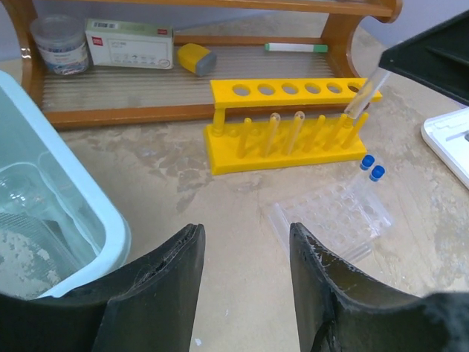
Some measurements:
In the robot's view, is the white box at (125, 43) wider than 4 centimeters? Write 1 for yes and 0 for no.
1

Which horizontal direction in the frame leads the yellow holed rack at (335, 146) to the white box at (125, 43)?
Left

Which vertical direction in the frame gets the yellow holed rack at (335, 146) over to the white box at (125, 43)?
Up

